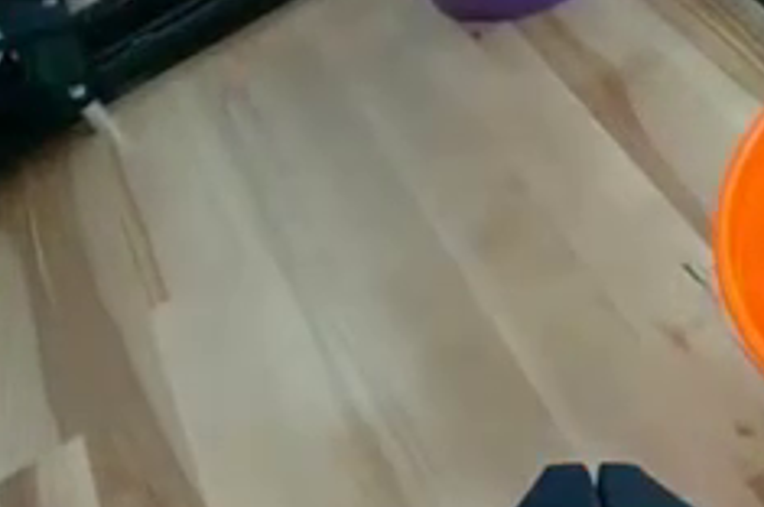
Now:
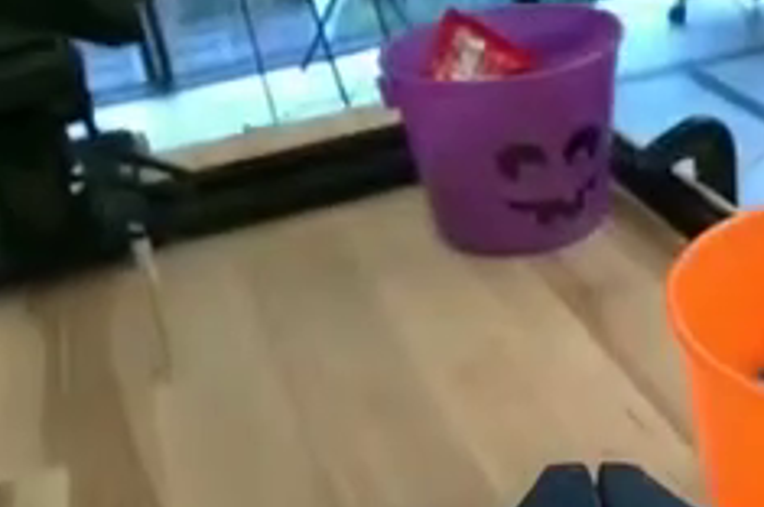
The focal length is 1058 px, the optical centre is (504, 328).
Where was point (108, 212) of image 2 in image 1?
[44, 76]
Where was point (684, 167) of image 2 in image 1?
out of view
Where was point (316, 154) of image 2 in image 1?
out of view
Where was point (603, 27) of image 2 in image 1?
out of view
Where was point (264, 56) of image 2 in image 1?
out of view
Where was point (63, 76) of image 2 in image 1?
out of view
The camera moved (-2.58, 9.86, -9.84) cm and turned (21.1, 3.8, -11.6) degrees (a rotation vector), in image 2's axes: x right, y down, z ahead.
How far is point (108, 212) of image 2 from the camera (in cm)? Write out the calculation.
Same point in image 1: (44, 76)
Lens distortion: small
Without the rotation = (44, 76) rotated by (-21.1, -3.8, 11.6) degrees = (-3, 373)
Parallax in y = 373 - 212 = 161 px
Pixels from centre = 373 - 328 = 45 px
Depth = (focal length · move down - pixels from centre · move ahead) / parallax = (1058 · 9.86 - 45 · (-9.84)) / 161 = (10431.88 - (-442.8)) / 161 = 10874.68 / 161 = 67.5 cm
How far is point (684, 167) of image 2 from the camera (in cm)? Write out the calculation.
Same point in image 1: out of view, so can't triangulate
Depth by eye ≈ 68.2 cm
